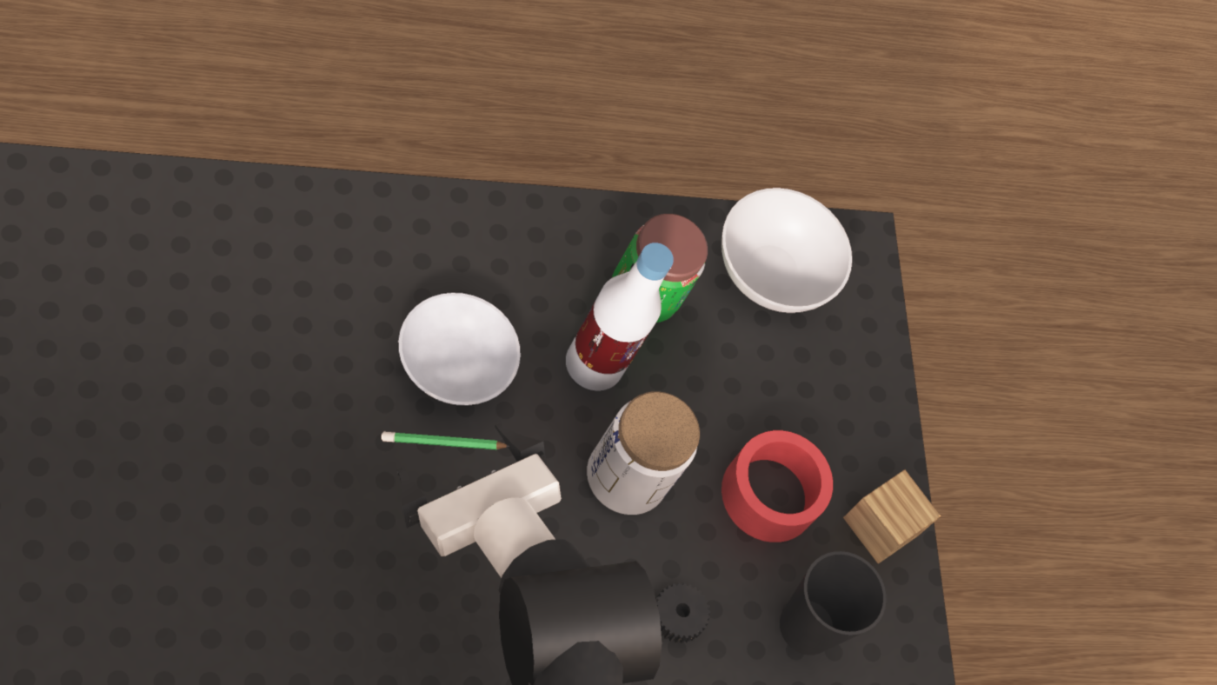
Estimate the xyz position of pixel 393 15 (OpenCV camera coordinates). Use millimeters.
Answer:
(-309, -471, 2907)

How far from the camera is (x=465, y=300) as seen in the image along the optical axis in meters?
1.99

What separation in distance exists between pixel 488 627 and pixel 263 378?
12.64 inches

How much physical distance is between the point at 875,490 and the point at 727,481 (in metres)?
0.15

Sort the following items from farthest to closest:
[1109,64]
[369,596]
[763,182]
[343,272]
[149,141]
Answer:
[1109,64], [763,182], [149,141], [343,272], [369,596]

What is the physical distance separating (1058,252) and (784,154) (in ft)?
1.45

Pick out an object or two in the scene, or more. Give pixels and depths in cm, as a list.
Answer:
- cube (891, 516): 197.4 cm
- pencil (442, 441): 182.4 cm

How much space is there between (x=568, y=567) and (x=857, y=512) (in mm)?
436

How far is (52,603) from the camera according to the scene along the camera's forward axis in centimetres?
178.9

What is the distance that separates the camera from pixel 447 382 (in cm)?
197.4

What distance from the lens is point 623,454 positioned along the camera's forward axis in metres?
1.87

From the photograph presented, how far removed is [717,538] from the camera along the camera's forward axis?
1981 millimetres

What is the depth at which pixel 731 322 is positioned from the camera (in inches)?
82.28

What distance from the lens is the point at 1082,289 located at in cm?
301.1

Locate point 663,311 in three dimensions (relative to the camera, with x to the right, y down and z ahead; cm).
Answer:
(5.6, -3.1, 203.8)

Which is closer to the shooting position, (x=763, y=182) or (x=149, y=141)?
(x=149, y=141)

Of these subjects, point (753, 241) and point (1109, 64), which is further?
point (1109, 64)

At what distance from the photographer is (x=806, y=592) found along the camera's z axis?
73.34 inches
